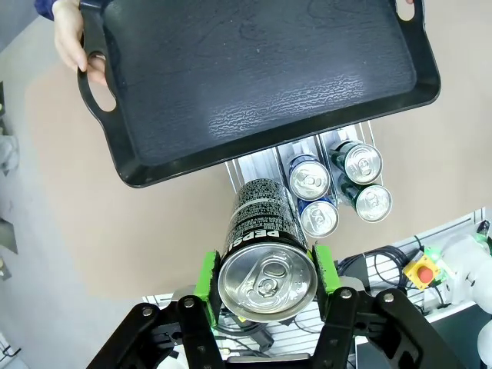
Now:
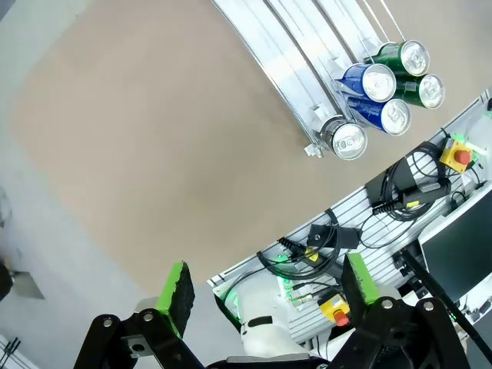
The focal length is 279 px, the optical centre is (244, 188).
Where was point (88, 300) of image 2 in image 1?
[54, 273]
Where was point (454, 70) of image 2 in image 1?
[438, 184]
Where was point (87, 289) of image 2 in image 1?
[57, 263]
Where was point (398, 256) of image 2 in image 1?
hidden
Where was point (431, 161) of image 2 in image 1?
[395, 268]
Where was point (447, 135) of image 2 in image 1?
[420, 247]
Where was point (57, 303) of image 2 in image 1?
[27, 263]
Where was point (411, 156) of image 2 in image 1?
[373, 257]
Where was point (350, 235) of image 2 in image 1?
hidden
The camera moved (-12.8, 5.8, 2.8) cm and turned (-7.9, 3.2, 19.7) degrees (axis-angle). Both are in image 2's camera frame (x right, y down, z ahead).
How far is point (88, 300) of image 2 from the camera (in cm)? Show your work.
Match in image 1: (54, 273)
Lens distortion: too large to triangulate
Depth by eye ≈ 174.8 cm
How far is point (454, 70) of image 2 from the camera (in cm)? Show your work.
Match in image 1: (438, 184)
Lens distortion: too large to triangulate
Depth by eye ≈ 43.4 cm
